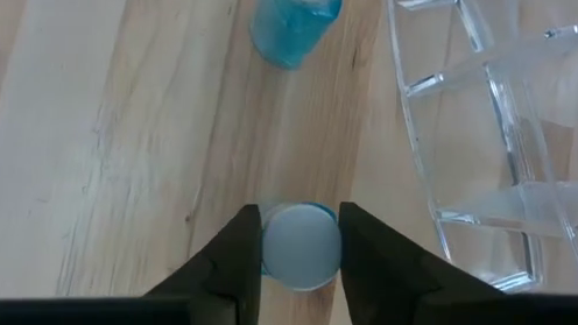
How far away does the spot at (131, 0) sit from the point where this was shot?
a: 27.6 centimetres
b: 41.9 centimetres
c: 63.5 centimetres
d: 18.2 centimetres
d: 18.2 centimetres
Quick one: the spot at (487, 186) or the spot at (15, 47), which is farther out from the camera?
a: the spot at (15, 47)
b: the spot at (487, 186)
b: the spot at (487, 186)
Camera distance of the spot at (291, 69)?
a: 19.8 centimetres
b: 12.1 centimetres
a: 19.8 centimetres
